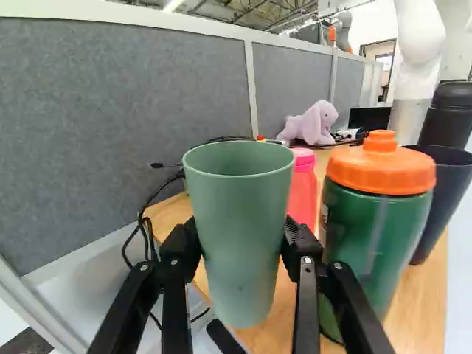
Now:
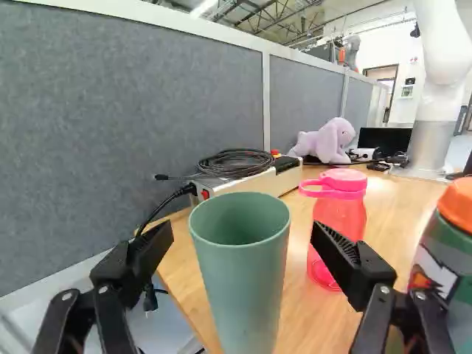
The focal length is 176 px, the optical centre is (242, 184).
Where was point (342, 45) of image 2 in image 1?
[331, 24]
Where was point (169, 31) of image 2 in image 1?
[152, 29]
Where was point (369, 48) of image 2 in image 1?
[363, 24]
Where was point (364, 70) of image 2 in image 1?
[361, 46]
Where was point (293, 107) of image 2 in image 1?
[280, 92]
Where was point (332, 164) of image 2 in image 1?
[318, 145]
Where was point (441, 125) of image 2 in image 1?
[416, 103]
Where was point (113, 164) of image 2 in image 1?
[113, 155]
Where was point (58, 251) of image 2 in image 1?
[74, 232]
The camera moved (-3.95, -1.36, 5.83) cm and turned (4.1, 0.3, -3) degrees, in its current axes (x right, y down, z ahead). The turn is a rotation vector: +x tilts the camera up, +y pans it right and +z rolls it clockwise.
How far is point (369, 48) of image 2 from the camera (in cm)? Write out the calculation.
In image 1: (363, 24)
Lens distortion: too large to triangulate
Depth ~ 465.5 cm
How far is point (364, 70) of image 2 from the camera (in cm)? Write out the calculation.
In image 1: (361, 46)
Lens distortion: small
Corrected for the turn = (361, 46) rotated by (-4.1, -0.3, 3) degrees = (360, 72)
Shift in x = 360 - 364 = -4 px, too small to triangulate
Depth ~ 498.3 cm
